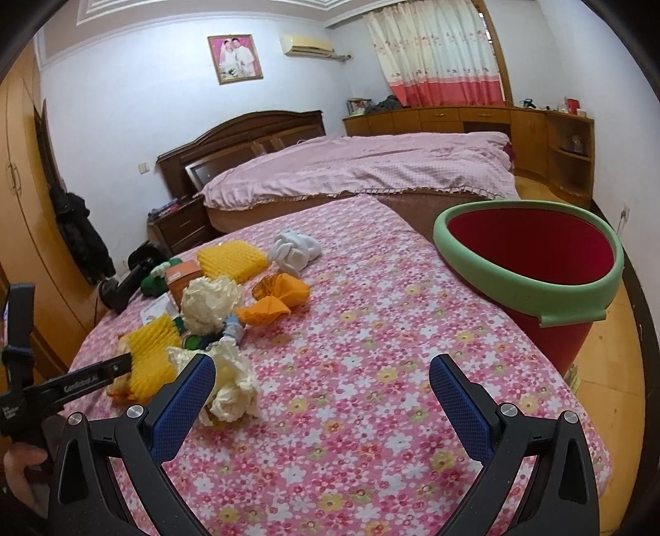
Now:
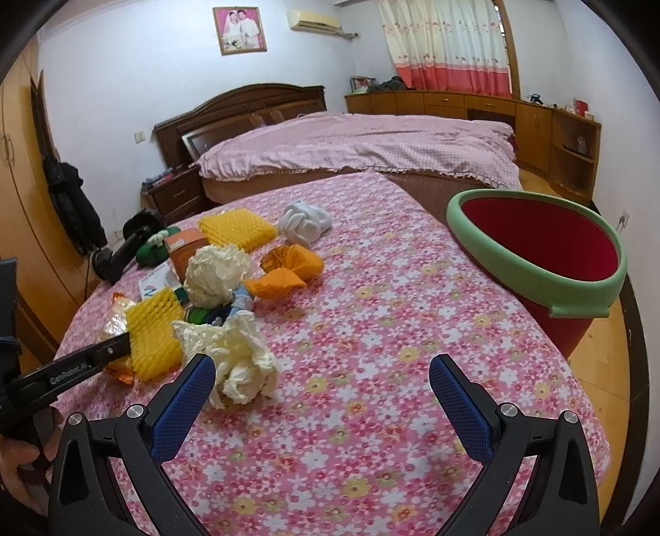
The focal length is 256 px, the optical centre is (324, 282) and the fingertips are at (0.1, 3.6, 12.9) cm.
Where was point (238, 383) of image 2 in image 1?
[223, 403]
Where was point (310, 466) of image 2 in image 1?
[289, 480]
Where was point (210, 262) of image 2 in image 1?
[201, 293]
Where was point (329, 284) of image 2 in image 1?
[315, 310]
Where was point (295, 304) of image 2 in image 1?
[283, 330]
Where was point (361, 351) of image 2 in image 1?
[341, 373]
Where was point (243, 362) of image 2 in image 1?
[229, 384]
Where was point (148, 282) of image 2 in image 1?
[150, 312]
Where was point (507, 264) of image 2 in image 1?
[491, 278]
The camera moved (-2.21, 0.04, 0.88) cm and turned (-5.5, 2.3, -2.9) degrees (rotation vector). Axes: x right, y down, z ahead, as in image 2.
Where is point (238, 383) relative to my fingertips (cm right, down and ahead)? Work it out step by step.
In image 1: (223, 403)
Lens distortion: too large to triangulate
Depth by eye ~ 13.1 cm
Right of the camera ~ -4.9 cm
Down from the camera ~ 5.7 cm
From the fingertips = (right, down, depth) - fingertips = (-4.9, 5.7, 13.1) - (0.1, 3.6, 12.9) = (-5.0, 2.1, 0.2) cm
Between the fingers? no
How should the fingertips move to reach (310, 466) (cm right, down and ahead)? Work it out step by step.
In image 1: (289, 480)
Lens distortion: too large to triangulate
Depth by eye ~ 10.9 cm
Right of the camera ~ -0.7 cm
Down from the camera ~ 9.7 cm
From the fingertips = (right, down, depth) - fingertips = (-0.7, 9.7, 10.9) - (0.1, 3.6, 12.9) = (-0.8, 6.1, -2.0) cm
Between the fingers? no
